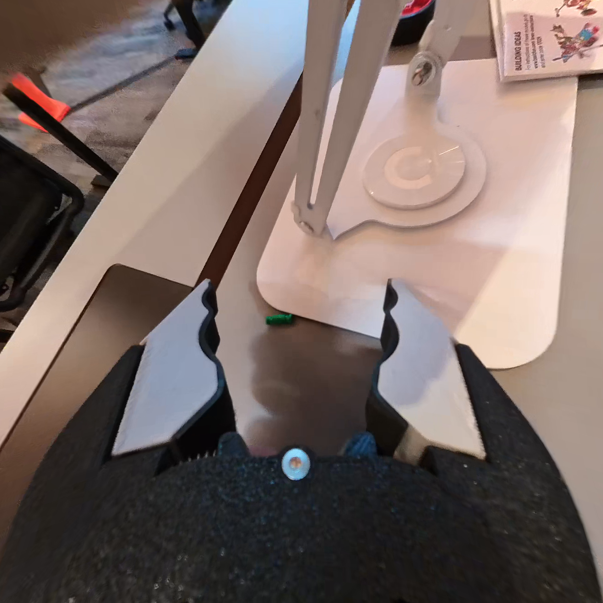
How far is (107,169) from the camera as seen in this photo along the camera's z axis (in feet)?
4.796

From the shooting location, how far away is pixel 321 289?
16.2 cm

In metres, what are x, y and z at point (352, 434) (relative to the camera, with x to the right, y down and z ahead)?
(0.027, 0.070, 0.134)

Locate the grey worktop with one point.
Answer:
[538,424]

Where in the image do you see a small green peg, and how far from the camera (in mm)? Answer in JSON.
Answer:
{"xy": [279, 320], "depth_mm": 161}

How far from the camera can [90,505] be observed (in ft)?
0.160

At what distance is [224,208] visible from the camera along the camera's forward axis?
21.2 cm

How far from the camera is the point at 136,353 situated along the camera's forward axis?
8.2 centimetres

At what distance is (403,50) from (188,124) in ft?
0.706

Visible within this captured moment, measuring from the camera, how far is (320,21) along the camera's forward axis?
7.5 cm

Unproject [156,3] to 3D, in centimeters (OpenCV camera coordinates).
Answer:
(-138.7, -284.8, 242.1)

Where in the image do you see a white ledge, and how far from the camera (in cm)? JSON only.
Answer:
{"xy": [195, 156], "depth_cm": 24.5}

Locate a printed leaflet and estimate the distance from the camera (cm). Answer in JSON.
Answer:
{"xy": [551, 35], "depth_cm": 17.3}

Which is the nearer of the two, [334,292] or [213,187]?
[334,292]

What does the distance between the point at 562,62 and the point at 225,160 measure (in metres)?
0.249

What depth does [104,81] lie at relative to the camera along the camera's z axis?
2.175m

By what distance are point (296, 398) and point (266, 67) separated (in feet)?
1.058

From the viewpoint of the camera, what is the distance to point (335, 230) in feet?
0.562

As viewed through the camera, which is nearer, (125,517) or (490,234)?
(125,517)

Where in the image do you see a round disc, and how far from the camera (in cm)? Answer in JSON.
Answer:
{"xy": [415, 177], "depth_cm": 16.3}

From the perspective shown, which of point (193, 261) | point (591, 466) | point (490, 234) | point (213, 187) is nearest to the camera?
point (591, 466)
